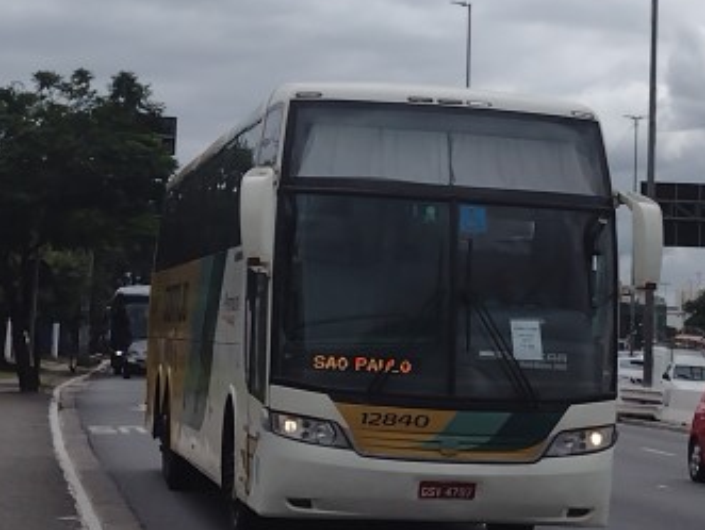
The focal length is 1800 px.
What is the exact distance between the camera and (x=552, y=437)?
1312 cm

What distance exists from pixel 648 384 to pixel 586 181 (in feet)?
124

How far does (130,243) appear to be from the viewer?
48288 mm

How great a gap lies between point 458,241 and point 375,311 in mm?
814

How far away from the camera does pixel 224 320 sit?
54.1ft

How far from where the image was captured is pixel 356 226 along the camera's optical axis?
13322 mm

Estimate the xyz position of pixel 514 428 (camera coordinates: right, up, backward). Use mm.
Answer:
(1172, -1188, -13009)

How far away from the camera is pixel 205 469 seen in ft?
56.9

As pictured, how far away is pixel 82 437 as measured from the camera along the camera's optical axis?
30978mm

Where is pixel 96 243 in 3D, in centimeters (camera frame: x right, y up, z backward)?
(-659, 55, -4692)

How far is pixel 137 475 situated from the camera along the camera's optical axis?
23.2m

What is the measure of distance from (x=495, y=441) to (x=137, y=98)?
39.5m

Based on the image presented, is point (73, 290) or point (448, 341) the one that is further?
point (73, 290)

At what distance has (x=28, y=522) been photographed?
16.7 meters

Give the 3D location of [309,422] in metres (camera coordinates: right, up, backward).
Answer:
(-0.30, -1.13, -12.98)

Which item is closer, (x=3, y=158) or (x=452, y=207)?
(x=452, y=207)

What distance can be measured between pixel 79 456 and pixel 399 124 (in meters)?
13.9

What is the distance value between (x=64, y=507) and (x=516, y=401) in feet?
22.4

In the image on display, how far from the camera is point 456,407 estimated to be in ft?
42.4

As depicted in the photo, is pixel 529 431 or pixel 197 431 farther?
pixel 197 431

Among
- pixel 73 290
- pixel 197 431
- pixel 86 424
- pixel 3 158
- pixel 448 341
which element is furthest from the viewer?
pixel 73 290

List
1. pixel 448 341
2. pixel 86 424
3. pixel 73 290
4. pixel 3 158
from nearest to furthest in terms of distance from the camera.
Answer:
1. pixel 448 341
2. pixel 86 424
3. pixel 3 158
4. pixel 73 290

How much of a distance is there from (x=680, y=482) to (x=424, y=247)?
12.5 meters
